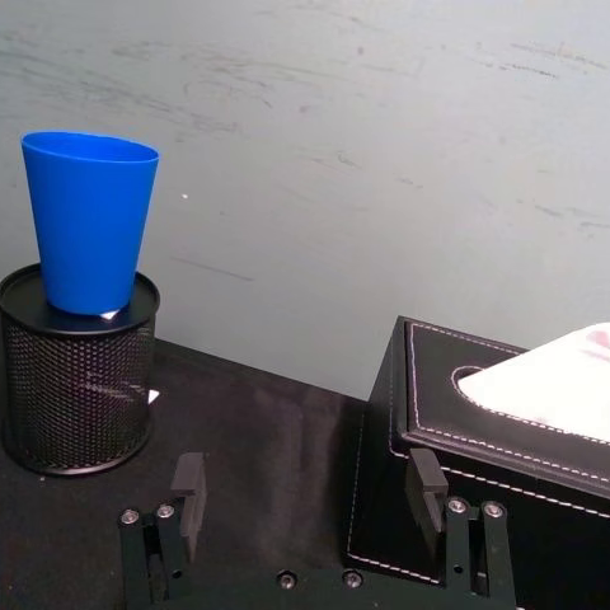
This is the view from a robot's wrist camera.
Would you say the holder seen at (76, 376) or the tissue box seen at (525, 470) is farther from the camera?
the holder
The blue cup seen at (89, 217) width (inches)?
approx. 2.0 inches
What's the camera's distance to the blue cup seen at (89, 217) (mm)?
approx. 227 millimetres
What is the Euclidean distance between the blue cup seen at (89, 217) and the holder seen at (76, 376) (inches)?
approx. 3.2 inches
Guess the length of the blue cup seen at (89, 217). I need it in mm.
approx. 94 millimetres
